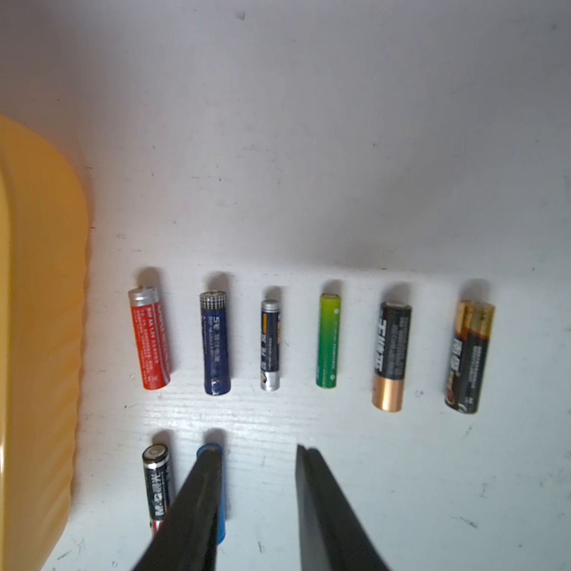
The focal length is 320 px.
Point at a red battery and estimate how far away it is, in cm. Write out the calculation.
Pixel: (145, 298)
Endpoints: (143, 287), (159, 388)
Apparent size = sqrt((159 - 143)^2 + (388 - 287)^2) = 102 px
Actual size: about 4.7 cm
Distance = focal length * actual size / apparent size = 320 * 4.7 / 102 = 14.7 cm
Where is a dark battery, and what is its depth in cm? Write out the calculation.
Pixel: (475, 314)
Endpoints: (458, 411), (477, 302)
Apparent size = sqrt((477 - 458)^2 + (411 - 302)^2) = 111 px
Actual size: about 4.9 cm
Distance = focal length * actual size / apparent size = 320 * 4.9 / 111 = 14.1 cm
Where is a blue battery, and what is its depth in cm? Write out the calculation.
Pixel: (218, 383)
Endpoints: (212, 290), (217, 395)
Apparent size = sqrt((217 - 212)^2 + (395 - 290)^2) = 105 px
Actual size: about 4.8 cm
Distance = focal length * actual size / apparent size = 320 * 4.8 / 105 = 14.6 cm
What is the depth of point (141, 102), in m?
0.151
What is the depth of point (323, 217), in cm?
15.3
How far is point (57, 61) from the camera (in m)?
0.150
